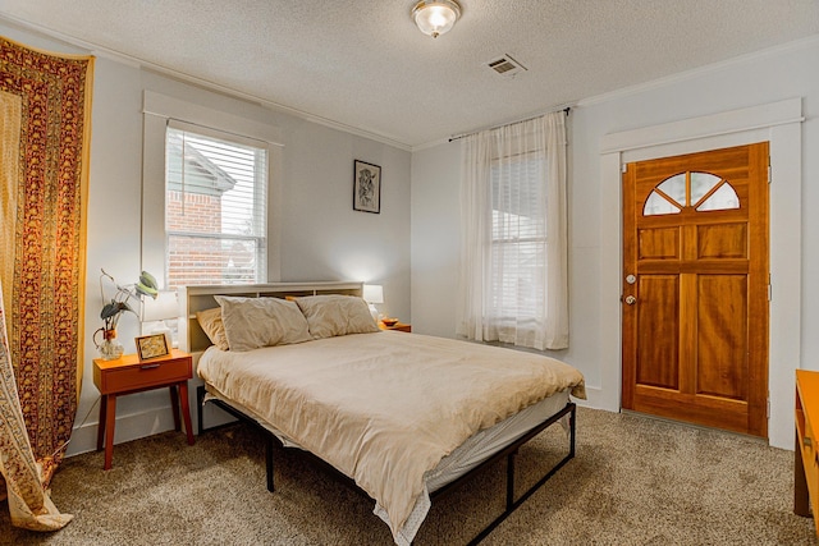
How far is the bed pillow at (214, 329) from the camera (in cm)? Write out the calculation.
Endpoints: (213, 307), (222, 350)
Real size ~ 31.2 cm
Size in pixels = sqrt((222 - 213)**2 + (350 - 307)**2) = 44 px
Focal length ~ 410 px
Distance from the camera = focal length * real size / size in pixels = 410 * 31.2 / 44 = 290.7 cm
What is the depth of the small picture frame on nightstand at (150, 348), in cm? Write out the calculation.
Endpoints: (136, 349), (169, 343)
Real size ~ 21.9 cm
Size in pixels = sqrt((169 - 136)**2 + (349 - 343)**2) = 34 px
Distance from the camera = focal length * real size / size in pixels = 410 * 21.9 / 34 = 264.1 cm
